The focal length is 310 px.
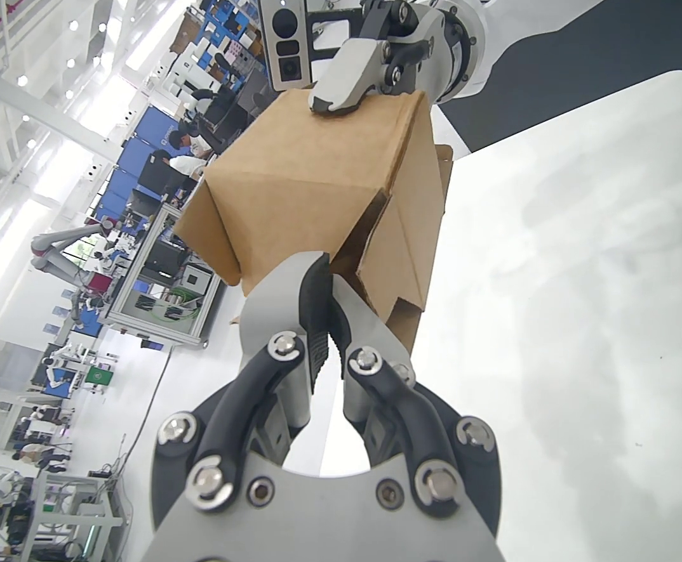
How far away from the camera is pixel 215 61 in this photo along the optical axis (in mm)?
4151

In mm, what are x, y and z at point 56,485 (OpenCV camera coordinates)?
(-3350, 2419, 3135)

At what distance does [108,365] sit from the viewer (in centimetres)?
602.8

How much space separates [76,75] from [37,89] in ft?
3.211

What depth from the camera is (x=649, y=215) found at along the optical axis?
14.62 inches

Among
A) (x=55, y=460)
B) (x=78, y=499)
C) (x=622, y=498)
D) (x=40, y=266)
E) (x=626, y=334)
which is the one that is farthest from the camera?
(x=55, y=460)

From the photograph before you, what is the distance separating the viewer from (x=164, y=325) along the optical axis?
2.723 m

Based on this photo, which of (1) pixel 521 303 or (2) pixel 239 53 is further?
(2) pixel 239 53

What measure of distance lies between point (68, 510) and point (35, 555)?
471mm

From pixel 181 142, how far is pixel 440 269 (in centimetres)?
422.9

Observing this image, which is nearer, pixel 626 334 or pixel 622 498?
pixel 622 498

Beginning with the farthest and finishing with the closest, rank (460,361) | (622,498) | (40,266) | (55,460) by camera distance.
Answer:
(55,460) > (40,266) > (460,361) > (622,498)

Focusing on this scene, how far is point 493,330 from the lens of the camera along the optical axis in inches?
18.14

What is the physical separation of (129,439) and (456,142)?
466.7cm

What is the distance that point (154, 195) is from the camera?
10.411ft

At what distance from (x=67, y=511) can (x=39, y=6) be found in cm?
928.0

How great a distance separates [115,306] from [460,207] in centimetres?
289.7

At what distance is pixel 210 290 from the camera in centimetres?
297.2

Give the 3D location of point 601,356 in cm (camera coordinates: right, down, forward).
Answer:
(30.6, 8.8, 35.6)

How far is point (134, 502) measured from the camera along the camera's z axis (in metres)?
2.749

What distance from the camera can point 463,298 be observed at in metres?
0.515

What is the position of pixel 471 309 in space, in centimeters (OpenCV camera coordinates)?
(21.1, 4.7, 49.8)

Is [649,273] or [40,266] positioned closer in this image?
[649,273]
